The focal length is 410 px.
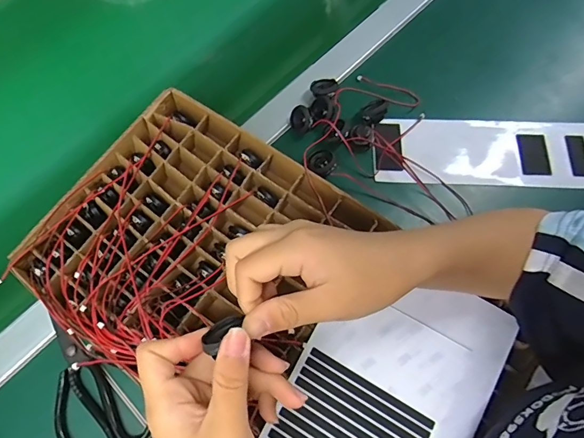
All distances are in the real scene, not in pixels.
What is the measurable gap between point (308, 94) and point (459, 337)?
0.30 meters

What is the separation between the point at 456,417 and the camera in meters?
0.35

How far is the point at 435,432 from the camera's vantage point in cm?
34.7

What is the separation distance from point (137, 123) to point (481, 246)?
0.35 meters

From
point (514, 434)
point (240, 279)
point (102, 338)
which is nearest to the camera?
point (240, 279)

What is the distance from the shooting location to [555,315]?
1.124 ft

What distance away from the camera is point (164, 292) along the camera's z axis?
37.3 cm

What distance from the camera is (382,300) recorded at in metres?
0.25

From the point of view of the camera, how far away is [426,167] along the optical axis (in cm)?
47.6

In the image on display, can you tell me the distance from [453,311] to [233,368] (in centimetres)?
23.7

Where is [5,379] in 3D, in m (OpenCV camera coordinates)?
(-0.292, 0.163, 0.398)

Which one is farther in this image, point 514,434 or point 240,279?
point 514,434

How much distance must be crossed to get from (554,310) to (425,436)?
0.465 feet

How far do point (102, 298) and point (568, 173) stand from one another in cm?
52.2

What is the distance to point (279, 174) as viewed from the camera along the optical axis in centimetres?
45.4

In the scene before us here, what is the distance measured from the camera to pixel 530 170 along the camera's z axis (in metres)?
0.50

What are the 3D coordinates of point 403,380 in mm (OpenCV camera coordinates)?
(93, 136, 360)

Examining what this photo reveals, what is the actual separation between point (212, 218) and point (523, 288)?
272mm

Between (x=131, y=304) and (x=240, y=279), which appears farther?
(x=131, y=304)

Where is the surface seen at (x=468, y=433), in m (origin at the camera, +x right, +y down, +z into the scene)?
(0.143, 0.175, 0.352)

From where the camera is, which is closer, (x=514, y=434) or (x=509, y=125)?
(x=514, y=434)

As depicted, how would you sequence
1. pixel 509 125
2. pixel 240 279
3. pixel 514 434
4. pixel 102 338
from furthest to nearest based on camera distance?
pixel 509 125 > pixel 102 338 > pixel 514 434 > pixel 240 279

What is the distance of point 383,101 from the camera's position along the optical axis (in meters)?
0.48
